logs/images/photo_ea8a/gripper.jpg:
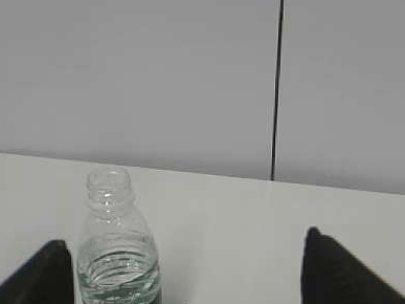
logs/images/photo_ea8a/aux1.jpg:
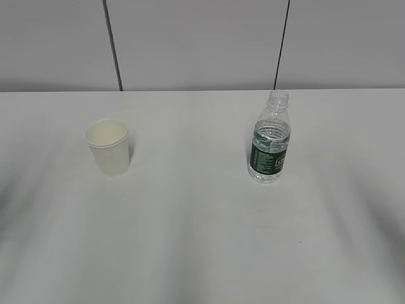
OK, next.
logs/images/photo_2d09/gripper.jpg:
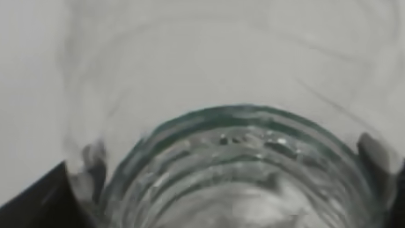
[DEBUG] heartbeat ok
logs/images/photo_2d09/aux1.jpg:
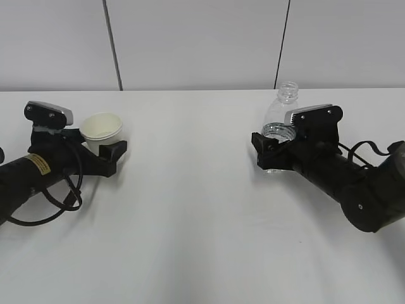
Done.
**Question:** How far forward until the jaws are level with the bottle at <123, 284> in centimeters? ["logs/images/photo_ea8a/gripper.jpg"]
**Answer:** 18.9 cm

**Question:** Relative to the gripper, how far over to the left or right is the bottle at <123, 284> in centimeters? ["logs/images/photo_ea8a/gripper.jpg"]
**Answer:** 4.2 cm to the left

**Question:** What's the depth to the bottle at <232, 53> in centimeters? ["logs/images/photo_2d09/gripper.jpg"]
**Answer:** 28.6 cm

